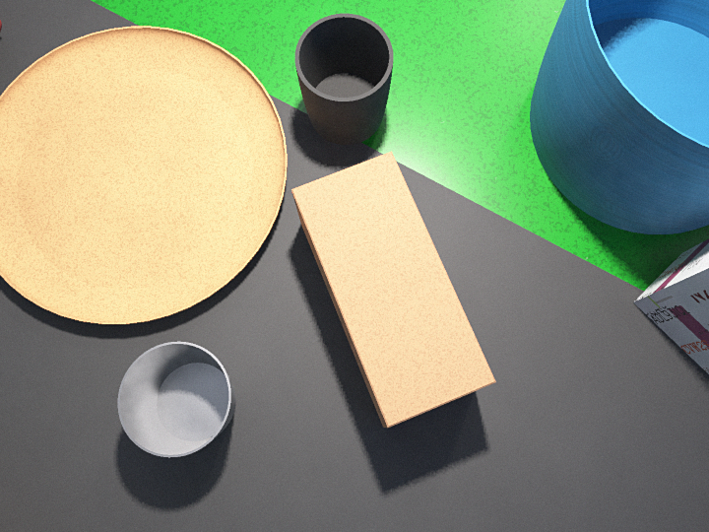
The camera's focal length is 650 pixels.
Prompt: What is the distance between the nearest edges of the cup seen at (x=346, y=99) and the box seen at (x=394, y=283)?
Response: 0.037 m

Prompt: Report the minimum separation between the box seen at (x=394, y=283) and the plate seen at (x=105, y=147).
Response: 0.014 m

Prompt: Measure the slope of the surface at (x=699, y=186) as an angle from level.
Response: 89°

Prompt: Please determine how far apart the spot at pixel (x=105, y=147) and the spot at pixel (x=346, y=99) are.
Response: 0.186 m

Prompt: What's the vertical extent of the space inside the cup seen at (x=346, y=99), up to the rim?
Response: 0.062 m

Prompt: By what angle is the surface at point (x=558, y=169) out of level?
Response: 84°

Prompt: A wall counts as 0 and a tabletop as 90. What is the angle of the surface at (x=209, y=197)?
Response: 90°

